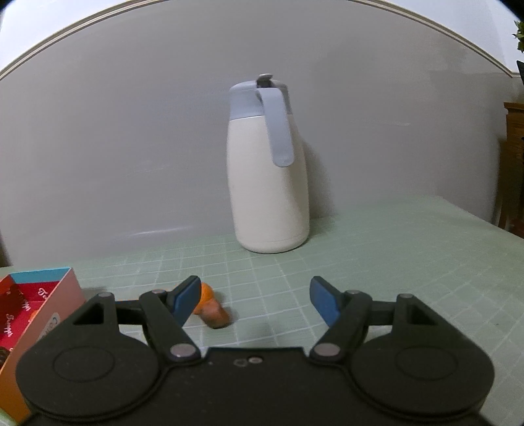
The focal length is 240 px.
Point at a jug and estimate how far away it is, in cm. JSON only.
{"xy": [266, 210], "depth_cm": 35.0}
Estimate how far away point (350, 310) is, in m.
0.078
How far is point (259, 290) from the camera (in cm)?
29.3
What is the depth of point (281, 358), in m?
0.055
